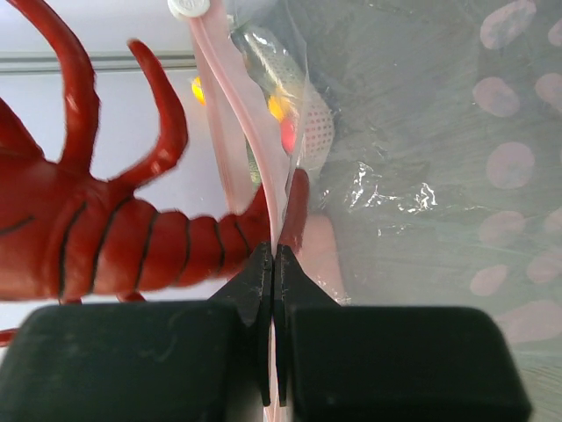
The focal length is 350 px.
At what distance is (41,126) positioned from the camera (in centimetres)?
62.5

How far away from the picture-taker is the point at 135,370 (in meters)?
0.031

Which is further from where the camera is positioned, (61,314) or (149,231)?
(149,231)

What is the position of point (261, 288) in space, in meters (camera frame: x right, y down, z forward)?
(-0.006, 0.021, 0.093)

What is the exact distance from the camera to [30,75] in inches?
24.41

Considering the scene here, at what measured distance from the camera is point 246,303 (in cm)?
8.2

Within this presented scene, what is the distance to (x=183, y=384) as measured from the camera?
0.030 m

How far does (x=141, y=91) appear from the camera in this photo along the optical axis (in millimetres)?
706

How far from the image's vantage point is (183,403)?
0.030 metres

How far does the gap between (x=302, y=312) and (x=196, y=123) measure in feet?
2.529

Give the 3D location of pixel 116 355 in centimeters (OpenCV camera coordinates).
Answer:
(-1.6, 1.4, 3.2)

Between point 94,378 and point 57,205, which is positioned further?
point 57,205

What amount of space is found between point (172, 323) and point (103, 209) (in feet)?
0.400

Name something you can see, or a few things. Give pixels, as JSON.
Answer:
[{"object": "pink strip", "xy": [235, 105]}]

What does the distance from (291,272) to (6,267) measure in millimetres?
106

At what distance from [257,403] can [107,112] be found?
0.730 m

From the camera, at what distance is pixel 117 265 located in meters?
0.135

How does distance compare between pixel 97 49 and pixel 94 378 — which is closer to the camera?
pixel 94 378
